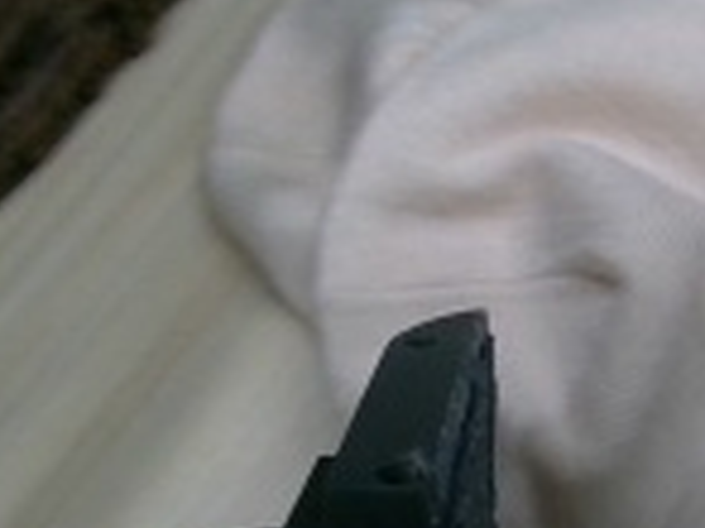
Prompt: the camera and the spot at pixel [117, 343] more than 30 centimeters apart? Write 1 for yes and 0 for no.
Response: 0

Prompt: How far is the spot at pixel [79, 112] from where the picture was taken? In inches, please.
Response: Depth: 7.1 inches.

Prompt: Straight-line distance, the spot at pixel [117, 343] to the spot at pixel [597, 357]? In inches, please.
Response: About 3.2 inches, straight-line.

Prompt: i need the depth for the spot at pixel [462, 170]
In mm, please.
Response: 120 millimeters or so.

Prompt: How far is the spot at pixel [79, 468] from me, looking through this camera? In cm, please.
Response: Maybe 15.0 centimeters.

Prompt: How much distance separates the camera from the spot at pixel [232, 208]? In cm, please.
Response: It's about 16.3 centimeters away.

